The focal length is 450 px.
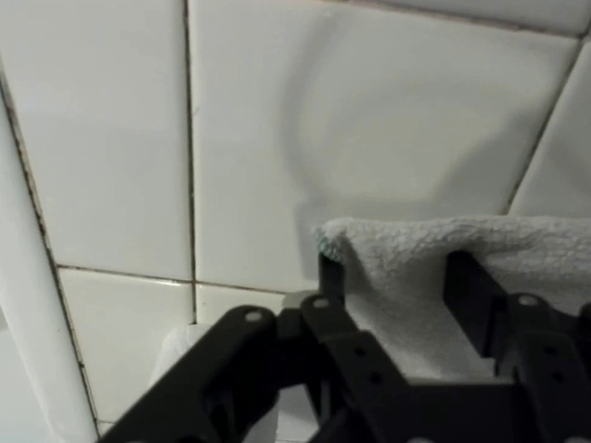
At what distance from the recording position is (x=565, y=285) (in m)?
0.157

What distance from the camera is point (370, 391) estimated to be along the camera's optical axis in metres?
0.083

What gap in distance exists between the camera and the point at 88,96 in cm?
14.4

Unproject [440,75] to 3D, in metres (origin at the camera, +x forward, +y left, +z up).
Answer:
(0.131, -0.043, 0.043)

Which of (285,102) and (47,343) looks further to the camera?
(47,343)

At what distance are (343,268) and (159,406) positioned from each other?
7.7 centimetres

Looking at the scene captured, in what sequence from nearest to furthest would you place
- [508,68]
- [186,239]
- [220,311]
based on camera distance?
[508,68], [186,239], [220,311]

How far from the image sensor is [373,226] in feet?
0.513

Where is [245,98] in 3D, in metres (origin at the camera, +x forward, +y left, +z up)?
(0.140, 0.015, 0.038)

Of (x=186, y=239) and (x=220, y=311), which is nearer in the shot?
(x=186, y=239)

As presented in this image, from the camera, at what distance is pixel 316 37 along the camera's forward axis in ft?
0.420

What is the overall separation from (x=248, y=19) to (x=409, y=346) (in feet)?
0.433

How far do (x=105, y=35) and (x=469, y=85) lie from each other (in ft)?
0.350

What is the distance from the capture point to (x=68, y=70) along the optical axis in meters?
0.140

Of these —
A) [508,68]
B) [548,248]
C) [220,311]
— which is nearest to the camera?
[508,68]

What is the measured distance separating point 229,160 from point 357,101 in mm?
47

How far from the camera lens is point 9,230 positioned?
174mm

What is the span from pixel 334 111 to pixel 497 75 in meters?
0.048

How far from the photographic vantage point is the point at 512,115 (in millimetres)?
136

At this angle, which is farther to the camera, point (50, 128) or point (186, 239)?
point (186, 239)

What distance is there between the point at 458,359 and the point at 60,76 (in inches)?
6.85

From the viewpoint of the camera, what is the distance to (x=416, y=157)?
146 millimetres

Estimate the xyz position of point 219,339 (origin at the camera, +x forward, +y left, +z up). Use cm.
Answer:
(10.9, 1.8, -2.8)
